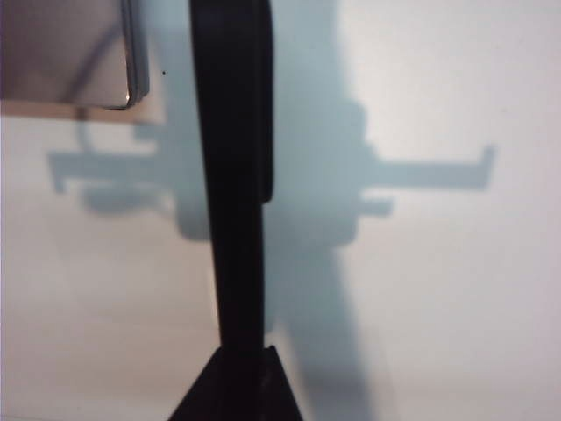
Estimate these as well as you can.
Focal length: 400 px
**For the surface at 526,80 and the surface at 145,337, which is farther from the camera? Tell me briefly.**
The surface at 145,337, by depth.

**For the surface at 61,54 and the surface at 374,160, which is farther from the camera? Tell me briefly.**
The surface at 374,160, by depth.

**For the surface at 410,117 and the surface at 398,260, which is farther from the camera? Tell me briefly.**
The surface at 398,260, by depth.

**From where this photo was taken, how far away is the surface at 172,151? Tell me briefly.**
Depth: 6.7 inches.

